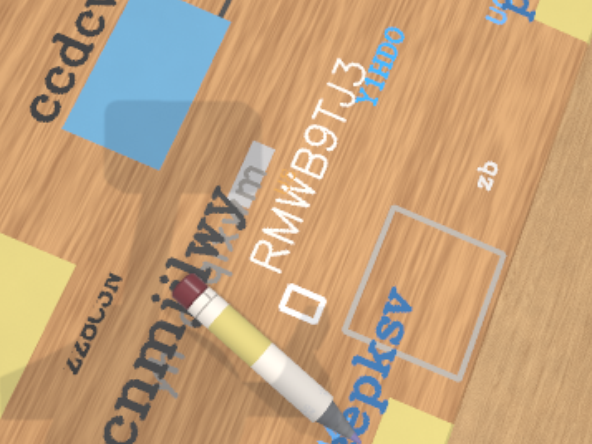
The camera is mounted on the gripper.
Input: Distance of point column 554, row 335 from camera < 300 centimeters?
Output: Yes
Input: From where the camera sits, does point column 276, row 434 lie nearer than point column 587, row 12?
Output: Yes
Input: camera to the marker located at column 261, row 355 distance pls
No need to be exact. Tell me briefly.
Output: Somewhere near 22 centimeters.
Input: Depth-wise, which is further back, point column 121, row 202 or point column 553, row 183? Answer in a sentence.
Output: Point column 553, row 183, it's more distant.
Input: Depth reading at point column 584, row 259? No need to be exact. Answer in a sentence.
Output: It's about 117 centimeters away.
Input: How far is the marker located at column 261, row 355 to point column 584, row 259? No need to be exact. Tell me briefly.
Output: Looks like 116 centimeters.
